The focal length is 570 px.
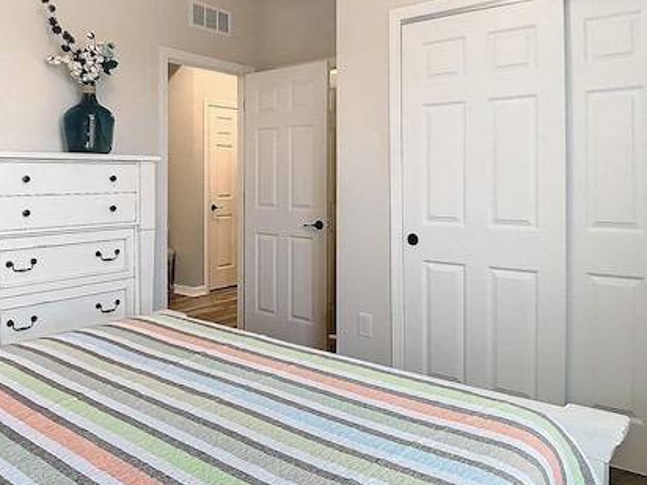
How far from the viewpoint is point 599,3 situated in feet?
7.73

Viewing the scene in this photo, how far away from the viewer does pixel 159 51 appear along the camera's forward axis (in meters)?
3.47

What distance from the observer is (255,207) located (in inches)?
157

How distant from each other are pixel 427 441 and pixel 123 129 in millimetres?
2868

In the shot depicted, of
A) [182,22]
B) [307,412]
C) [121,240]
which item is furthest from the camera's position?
[182,22]

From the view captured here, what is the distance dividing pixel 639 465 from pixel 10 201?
9.15 feet

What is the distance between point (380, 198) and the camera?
2927 mm

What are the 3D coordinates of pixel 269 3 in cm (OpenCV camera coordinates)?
(-42, -182, 419)

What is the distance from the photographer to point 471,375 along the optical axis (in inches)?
109

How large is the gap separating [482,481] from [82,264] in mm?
2246

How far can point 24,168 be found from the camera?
2360 mm

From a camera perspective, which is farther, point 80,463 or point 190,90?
point 190,90

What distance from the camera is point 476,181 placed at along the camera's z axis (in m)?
2.66

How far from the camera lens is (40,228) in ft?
8.01

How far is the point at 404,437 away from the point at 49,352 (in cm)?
94

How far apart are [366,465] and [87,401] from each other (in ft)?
1.91

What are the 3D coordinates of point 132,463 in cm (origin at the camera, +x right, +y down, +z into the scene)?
(-30, 34, 89)

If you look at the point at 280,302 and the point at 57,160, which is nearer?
the point at 57,160

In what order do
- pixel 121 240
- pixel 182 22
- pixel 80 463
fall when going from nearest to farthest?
pixel 80 463 < pixel 121 240 < pixel 182 22

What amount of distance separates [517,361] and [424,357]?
1.41ft

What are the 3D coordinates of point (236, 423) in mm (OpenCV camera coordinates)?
(-162, 328, 1050)

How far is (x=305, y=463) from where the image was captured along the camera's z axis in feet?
3.00

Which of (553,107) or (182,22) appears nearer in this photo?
(553,107)
